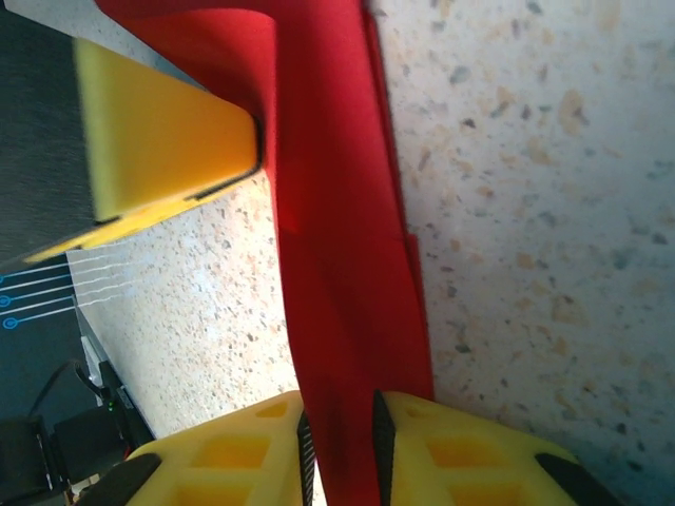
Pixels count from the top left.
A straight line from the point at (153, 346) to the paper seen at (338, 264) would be 244 millimeters long.
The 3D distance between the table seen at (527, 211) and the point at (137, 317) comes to 311 millimeters.
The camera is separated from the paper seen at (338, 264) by 97 millimeters.
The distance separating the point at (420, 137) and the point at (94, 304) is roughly 511 millimeters.
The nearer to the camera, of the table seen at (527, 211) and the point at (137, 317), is the table seen at (527, 211).
